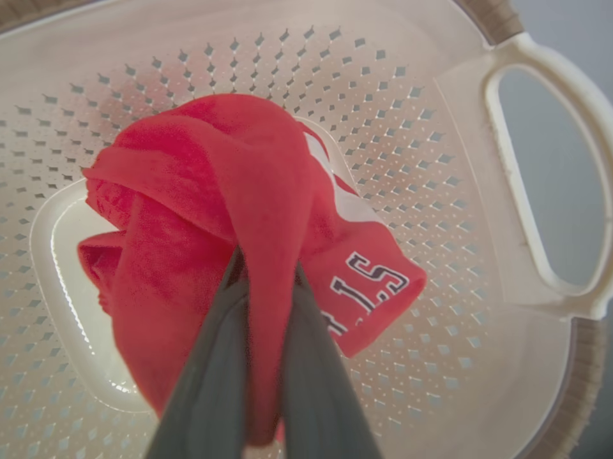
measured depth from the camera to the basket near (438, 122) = 7.0 inches
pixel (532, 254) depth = 6.2 inches
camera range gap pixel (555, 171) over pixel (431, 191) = 4.8 inches
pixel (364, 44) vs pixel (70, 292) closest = pixel (364, 44)
